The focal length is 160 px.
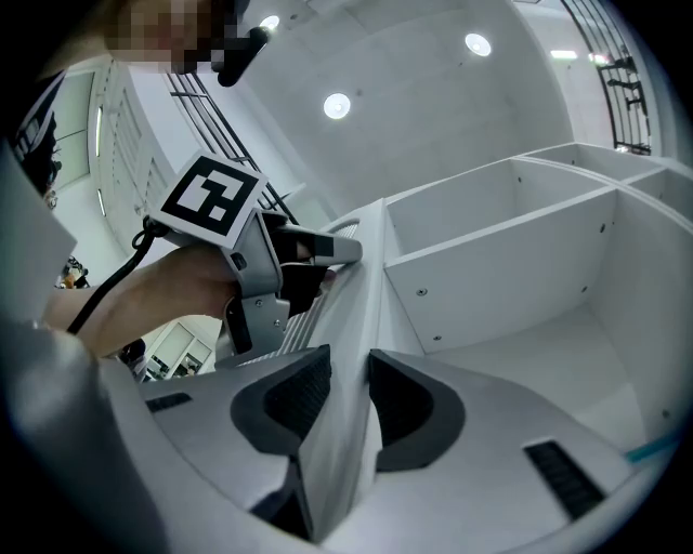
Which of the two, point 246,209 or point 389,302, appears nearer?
point 246,209

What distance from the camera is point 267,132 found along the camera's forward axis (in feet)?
9.026

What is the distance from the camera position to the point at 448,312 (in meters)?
0.224

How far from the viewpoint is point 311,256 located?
14.5cm

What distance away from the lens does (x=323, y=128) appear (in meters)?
3.475

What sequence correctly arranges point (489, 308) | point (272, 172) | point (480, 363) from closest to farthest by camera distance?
1. point (489, 308)
2. point (480, 363)
3. point (272, 172)

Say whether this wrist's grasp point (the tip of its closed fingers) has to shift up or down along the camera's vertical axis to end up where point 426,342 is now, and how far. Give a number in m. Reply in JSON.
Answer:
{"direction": "down", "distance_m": 0.079}

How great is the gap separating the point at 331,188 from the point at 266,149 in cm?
186.4

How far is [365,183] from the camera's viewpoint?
170.02 inches

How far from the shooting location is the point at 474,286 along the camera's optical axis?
188 millimetres

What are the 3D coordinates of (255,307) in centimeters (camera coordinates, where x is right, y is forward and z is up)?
(-7.4, 11.7, -2.8)

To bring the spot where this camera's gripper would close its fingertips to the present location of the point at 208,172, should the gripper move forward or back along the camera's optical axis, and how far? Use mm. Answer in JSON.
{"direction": "back", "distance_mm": 29}

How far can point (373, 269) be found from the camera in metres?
0.173

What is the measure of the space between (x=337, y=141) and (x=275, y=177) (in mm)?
2208

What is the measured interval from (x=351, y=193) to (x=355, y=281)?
16.250ft

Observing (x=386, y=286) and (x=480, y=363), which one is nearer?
(x=386, y=286)

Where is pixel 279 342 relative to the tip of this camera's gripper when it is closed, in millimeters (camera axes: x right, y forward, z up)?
(-53, 24, -8)

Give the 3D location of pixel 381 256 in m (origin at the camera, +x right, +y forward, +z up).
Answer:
(0.042, 0.209, 0.020)

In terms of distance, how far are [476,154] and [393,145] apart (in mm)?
2240

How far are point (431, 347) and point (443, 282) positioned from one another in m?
0.170

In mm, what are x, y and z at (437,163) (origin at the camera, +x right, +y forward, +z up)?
(2350, 3553, 2878)

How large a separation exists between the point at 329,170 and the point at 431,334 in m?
5.019

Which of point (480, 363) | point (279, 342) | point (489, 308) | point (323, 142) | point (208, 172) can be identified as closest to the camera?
point (208, 172)

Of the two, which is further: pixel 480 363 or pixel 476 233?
pixel 480 363

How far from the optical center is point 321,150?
387.8cm

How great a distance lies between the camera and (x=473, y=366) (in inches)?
9.30

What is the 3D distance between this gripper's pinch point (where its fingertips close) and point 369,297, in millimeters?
56
